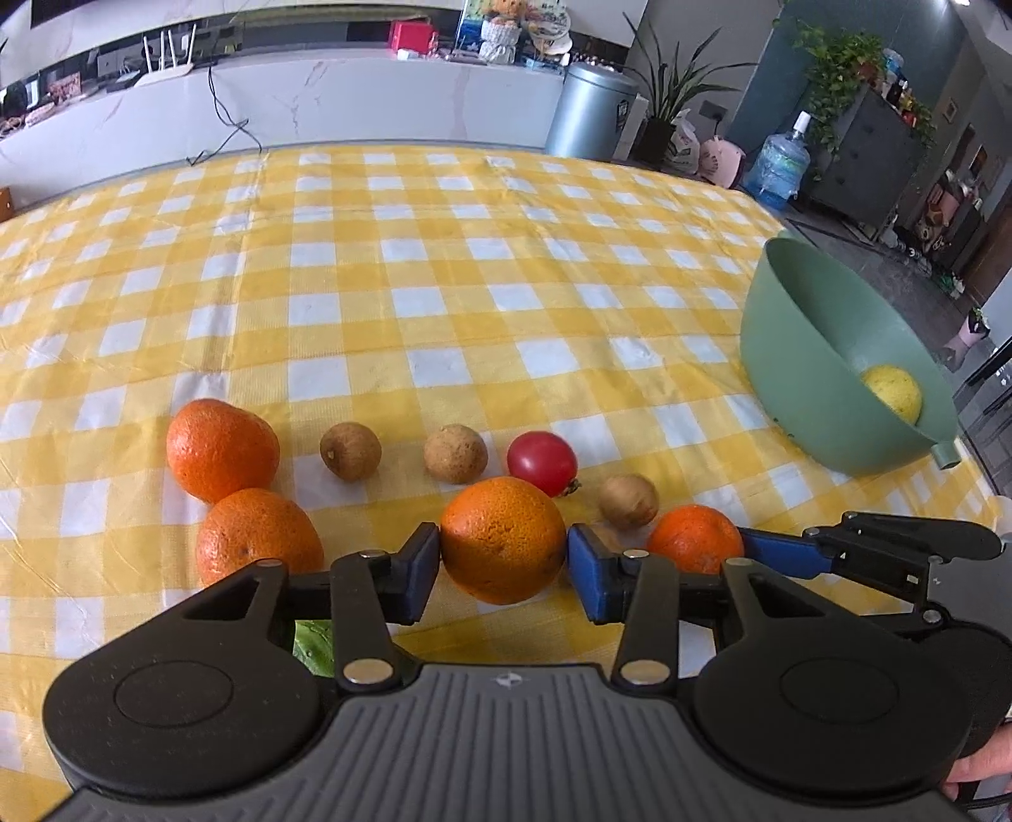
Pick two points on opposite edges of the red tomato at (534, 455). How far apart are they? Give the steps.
Real span ≈ 3.3 cm
Opposite edges: (511, 442), (577, 479)
Span in pixels = sqrt((577 - 511)^2 + (479 - 442)^2) = 76 px
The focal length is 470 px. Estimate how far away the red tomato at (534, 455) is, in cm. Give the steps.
Depth = focal length * real span / span in pixels = 470 * 3.3 / 76 = 20.4 cm
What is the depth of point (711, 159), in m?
1.866
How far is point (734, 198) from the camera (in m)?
0.577
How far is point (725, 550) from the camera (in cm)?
17.0
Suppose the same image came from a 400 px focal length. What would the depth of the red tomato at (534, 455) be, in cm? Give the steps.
Depth = focal length * real span / span in pixels = 400 * 3.3 / 76 = 17.4 cm
